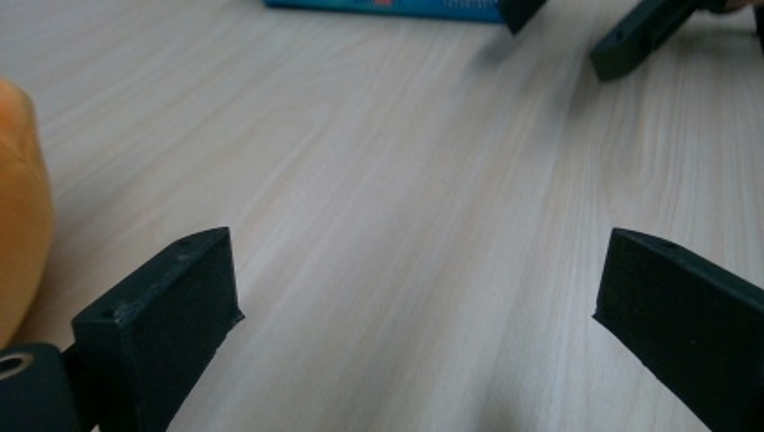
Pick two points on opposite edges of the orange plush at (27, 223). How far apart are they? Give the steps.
Real size: about 7.3 cm
Edge pixels: (27, 98), (27, 312)
Size in pixels = 312 - 98 = 214 px
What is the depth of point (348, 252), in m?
0.162
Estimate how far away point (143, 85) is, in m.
0.240
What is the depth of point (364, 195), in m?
0.181
